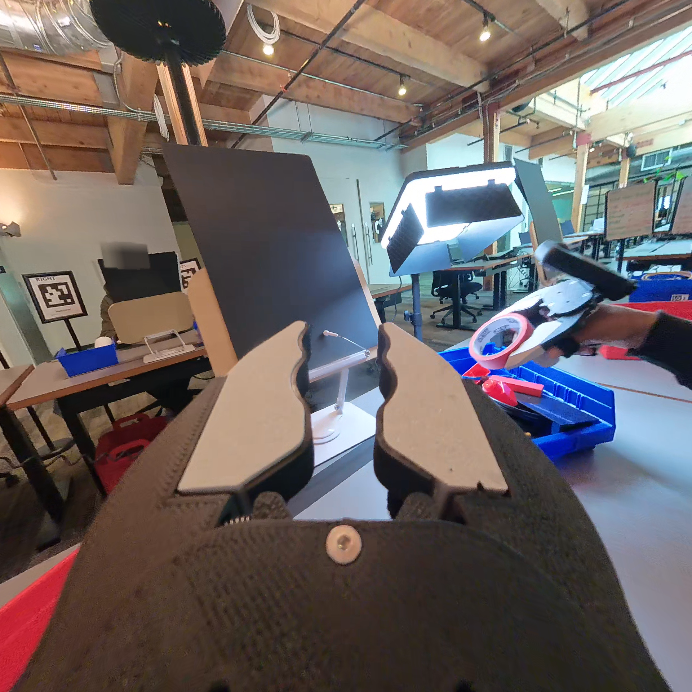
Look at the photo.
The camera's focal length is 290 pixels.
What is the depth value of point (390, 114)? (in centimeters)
485.0 cm
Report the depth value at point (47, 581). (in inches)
10.6 in
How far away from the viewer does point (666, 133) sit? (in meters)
4.747 m
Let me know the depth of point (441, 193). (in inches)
20.4 in
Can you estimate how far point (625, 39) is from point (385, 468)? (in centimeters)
593.2 cm
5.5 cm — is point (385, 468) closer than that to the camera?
nope
